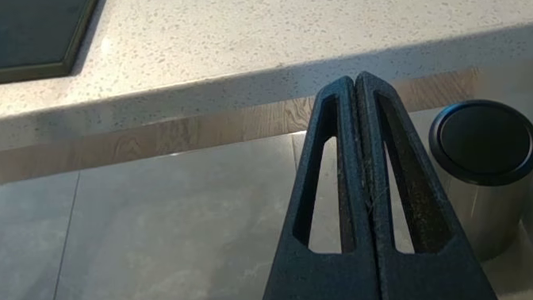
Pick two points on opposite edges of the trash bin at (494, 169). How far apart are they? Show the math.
Actual span ≈ 29.4 cm
Endpoints: (468, 100), (517, 229)
Span in the image = √((517 - 468)² + (229 - 100)²) = 138 px
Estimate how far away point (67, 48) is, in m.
0.411
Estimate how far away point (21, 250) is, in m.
1.257
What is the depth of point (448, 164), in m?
0.937
